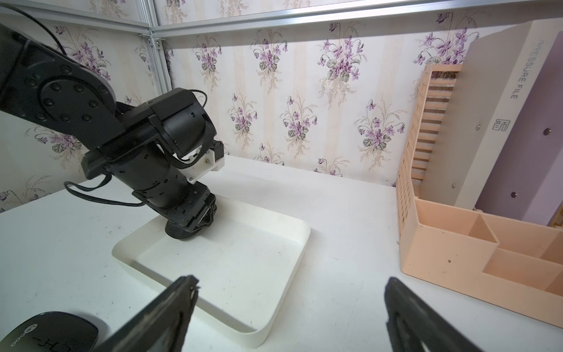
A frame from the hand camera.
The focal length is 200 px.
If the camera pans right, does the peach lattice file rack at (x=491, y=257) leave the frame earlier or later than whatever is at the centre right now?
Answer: later
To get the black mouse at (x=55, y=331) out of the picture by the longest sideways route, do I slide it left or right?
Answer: right
